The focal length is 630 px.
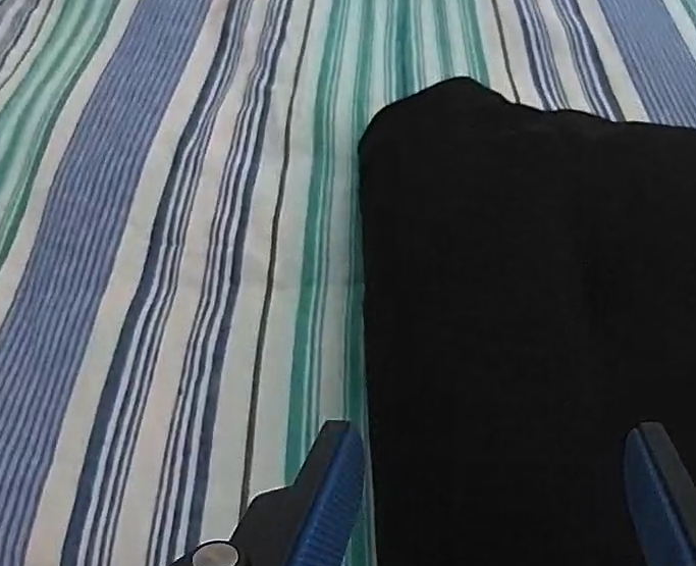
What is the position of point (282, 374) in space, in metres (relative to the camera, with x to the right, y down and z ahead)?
(-0.024, 0.033, 0.226)

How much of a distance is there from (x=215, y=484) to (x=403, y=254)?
0.103m

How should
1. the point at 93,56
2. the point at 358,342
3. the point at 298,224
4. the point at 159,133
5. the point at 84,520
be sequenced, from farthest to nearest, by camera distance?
the point at 93,56 → the point at 159,133 → the point at 298,224 → the point at 358,342 → the point at 84,520

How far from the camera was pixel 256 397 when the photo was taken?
220mm

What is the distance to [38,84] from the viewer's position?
1.141 feet

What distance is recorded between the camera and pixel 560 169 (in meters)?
0.227

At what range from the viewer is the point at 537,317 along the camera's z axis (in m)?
0.195

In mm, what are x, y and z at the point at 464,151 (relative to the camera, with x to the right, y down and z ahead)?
(45, -52, 241)

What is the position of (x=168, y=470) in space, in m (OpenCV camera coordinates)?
(-0.062, 0.062, 0.200)

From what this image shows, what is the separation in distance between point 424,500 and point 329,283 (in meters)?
0.106

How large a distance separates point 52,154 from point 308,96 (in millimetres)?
144

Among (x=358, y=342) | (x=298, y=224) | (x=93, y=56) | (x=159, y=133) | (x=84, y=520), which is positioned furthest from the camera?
(x=93, y=56)

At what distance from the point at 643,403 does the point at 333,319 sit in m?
0.118

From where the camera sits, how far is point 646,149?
228 millimetres

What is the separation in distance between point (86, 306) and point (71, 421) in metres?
0.055

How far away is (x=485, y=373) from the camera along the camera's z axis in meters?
0.187

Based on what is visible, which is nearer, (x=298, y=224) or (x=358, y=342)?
(x=358, y=342)

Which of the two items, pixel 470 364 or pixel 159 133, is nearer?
pixel 470 364

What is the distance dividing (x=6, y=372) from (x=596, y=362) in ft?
0.741

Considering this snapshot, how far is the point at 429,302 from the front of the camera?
208 mm

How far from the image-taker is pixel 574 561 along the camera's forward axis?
0.149 meters

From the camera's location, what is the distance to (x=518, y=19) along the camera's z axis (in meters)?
0.363

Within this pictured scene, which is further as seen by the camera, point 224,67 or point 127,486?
point 224,67
